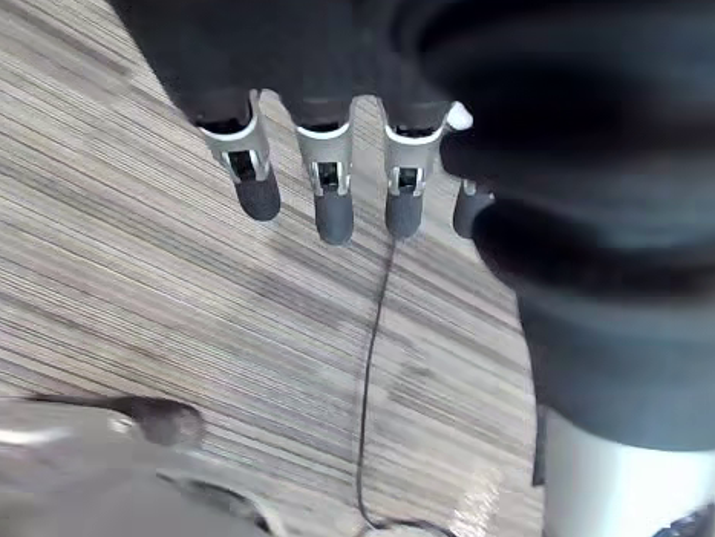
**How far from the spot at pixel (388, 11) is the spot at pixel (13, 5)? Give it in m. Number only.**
0.584

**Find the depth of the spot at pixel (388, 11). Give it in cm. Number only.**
6.8

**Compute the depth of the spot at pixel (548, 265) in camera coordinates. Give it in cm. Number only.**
6.6

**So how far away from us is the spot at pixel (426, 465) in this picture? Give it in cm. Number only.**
59.3

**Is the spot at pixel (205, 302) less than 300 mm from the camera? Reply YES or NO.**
NO.

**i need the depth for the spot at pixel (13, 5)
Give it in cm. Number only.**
48.9

